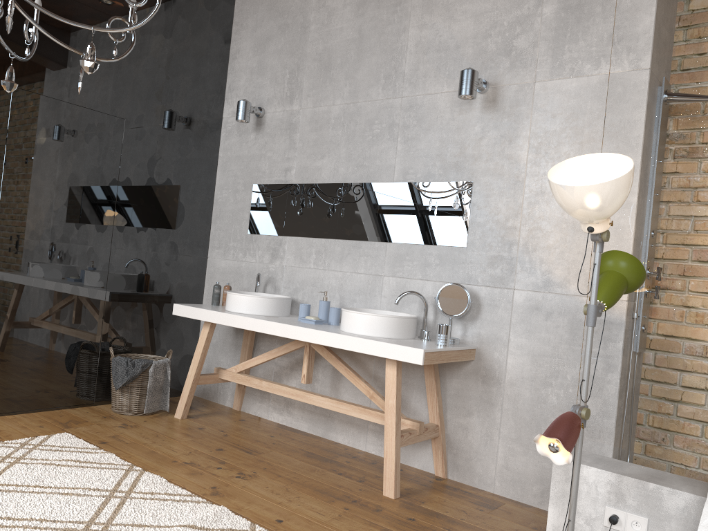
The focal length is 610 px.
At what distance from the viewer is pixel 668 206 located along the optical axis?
90.4 inches

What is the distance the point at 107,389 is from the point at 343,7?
3.13 m

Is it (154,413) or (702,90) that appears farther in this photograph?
(154,413)

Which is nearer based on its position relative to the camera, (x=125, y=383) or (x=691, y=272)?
(x=691, y=272)

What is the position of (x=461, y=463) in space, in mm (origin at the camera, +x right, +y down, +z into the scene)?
(600, 1105, 3421)

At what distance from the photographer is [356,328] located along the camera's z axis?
3353 millimetres

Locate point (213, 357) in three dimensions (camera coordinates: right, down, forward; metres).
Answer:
(-1.10, 0.72, 4.78)

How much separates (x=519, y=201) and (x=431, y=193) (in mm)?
555

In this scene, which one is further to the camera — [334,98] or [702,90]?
[334,98]

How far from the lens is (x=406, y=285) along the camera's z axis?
3735 millimetres

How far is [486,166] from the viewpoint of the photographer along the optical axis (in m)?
3.46

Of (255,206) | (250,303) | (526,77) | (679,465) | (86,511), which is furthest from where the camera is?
(255,206)

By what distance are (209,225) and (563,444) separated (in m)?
3.59

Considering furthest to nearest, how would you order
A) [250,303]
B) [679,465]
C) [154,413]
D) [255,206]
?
[255,206] → [154,413] → [250,303] → [679,465]

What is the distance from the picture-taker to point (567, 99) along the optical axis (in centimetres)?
321

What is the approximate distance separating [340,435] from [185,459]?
1.04 meters

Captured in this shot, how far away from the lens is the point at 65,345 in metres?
4.05

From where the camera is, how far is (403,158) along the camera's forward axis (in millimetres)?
3817

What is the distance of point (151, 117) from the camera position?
4420mm

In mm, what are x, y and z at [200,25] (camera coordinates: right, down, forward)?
(-1177, -1839, 4693)

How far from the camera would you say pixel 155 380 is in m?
4.10

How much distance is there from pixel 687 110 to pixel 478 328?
157cm

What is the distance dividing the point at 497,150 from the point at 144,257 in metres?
2.61
